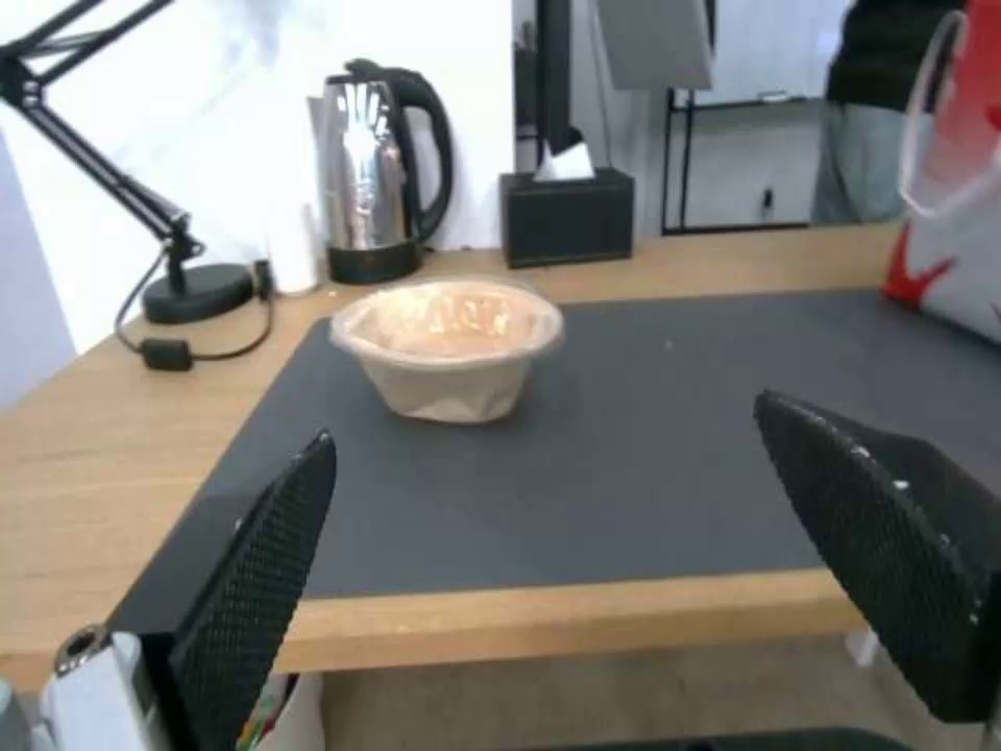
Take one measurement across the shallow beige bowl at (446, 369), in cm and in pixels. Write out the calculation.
Physical span ≈ 13.1 cm
Endpoints: (446, 279), (446, 421)
Apparent span = 421 - 279 = 142 px
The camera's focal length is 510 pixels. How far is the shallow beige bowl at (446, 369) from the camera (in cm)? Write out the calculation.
Depth = focal length * physical span / apparent span = 510 * 13.1 / 142 = 47.0 cm
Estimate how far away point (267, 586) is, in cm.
8.9
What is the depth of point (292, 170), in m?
0.851
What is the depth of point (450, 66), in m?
0.798
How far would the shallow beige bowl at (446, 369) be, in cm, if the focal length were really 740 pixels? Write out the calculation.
Depth = focal length * physical span / apparent span = 740 * 13.1 / 142 = 68.3 cm
